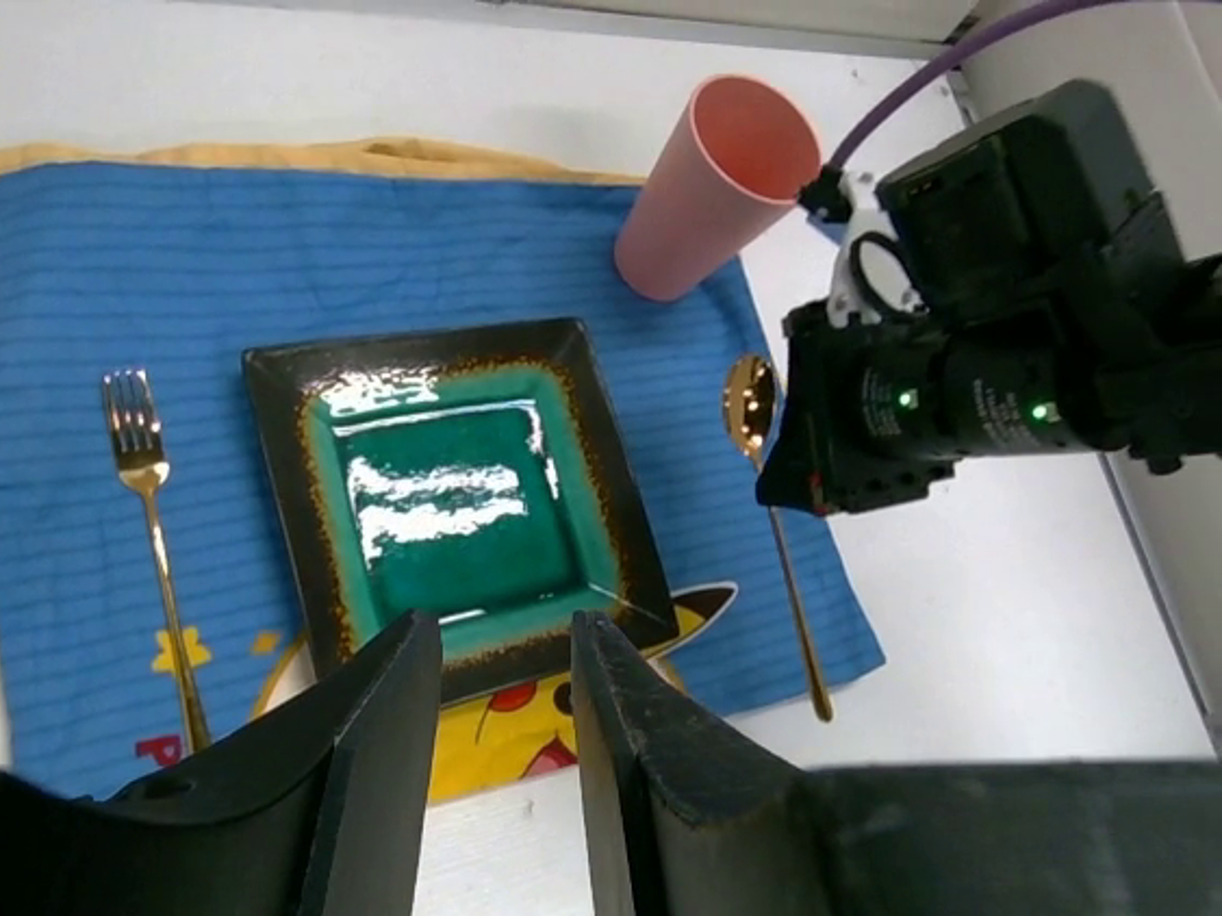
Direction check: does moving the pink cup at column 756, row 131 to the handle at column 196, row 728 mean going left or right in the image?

Left.

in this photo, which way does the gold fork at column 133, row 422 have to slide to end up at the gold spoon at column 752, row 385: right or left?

Right.

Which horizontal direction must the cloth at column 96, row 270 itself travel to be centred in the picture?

Right.

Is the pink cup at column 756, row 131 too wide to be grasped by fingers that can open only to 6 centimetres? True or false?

True.

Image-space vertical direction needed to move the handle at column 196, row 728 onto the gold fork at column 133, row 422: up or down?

Up.

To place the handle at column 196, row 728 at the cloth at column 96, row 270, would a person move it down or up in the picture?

Up.

